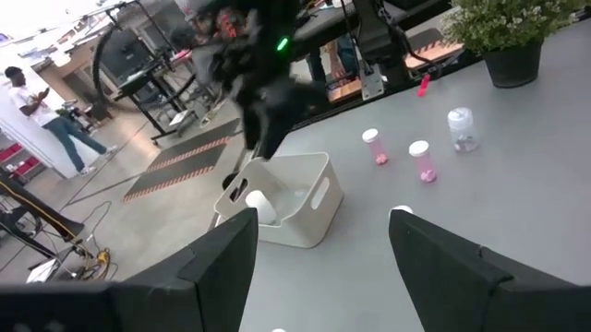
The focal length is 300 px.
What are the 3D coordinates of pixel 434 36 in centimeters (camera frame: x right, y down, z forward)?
(35.2, -34.2, 76.5)

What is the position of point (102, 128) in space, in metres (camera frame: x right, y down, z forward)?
(-3.195, -0.657, 4.854)

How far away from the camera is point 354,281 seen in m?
0.38

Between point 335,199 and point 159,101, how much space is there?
13.599 feet

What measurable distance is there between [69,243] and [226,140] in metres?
1.72

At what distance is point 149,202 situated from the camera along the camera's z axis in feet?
9.17

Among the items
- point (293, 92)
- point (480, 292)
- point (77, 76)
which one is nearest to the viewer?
point (480, 292)

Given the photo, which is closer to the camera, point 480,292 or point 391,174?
point 480,292

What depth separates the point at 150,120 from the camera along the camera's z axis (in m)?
4.02

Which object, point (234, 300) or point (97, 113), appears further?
point (97, 113)

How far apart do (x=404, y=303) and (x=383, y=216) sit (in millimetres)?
132

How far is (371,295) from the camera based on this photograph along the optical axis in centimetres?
35.8

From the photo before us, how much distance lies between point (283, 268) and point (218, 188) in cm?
200.2

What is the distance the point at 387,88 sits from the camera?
2.225ft

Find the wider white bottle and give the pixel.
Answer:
[260,205]

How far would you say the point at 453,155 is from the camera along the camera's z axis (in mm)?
457

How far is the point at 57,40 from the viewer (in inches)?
160.33

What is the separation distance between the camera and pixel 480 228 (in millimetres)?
353
